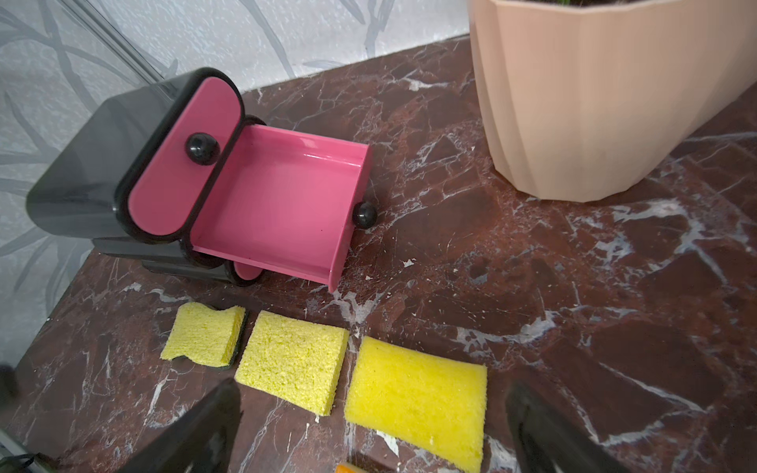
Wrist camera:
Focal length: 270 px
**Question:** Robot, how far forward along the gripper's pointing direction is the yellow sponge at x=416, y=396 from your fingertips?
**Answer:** 8.5 cm.

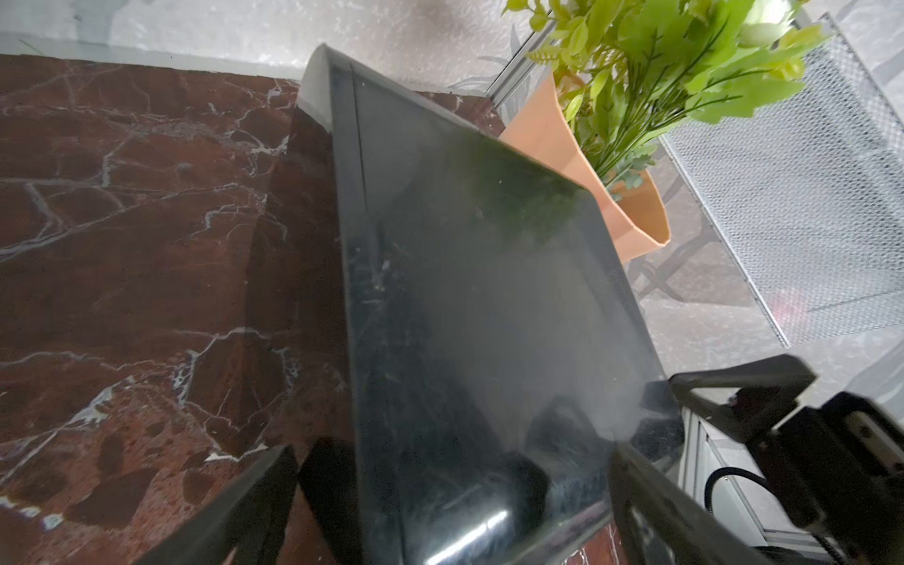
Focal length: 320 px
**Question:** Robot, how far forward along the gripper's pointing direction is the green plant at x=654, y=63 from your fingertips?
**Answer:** 21.3 cm.

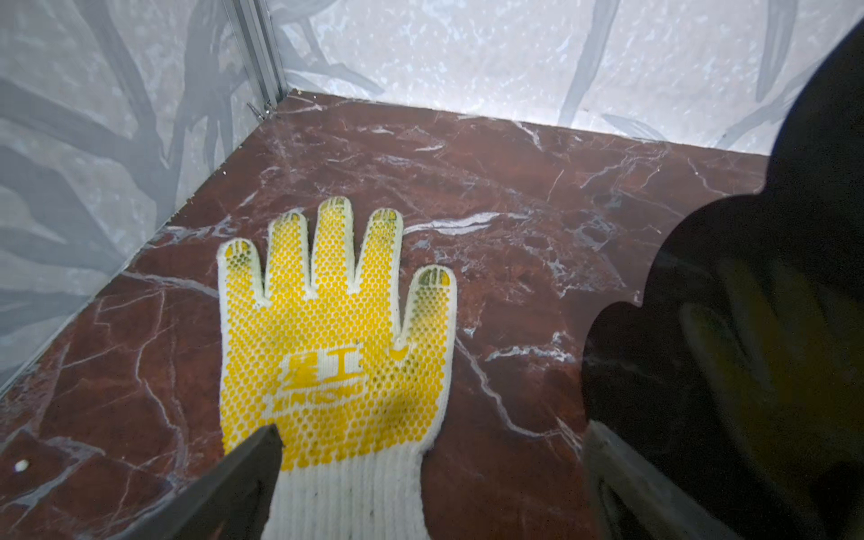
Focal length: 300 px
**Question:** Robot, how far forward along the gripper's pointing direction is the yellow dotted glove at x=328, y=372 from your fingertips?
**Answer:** 6.1 cm.

